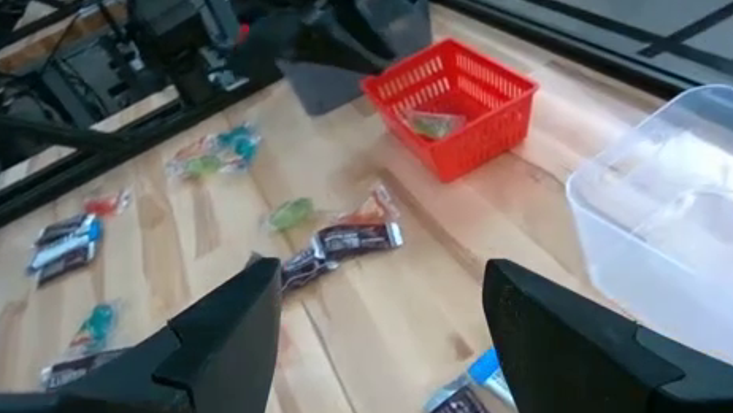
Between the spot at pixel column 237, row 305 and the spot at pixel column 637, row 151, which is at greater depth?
spot at pixel column 637, row 151

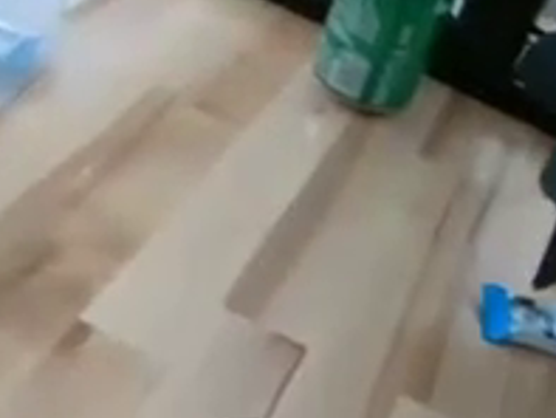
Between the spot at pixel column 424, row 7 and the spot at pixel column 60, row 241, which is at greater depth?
spot at pixel column 424, row 7

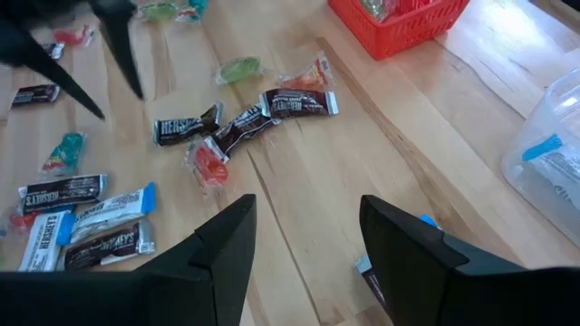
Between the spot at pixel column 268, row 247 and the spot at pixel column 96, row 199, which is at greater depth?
spot at pixel column 96, row 199

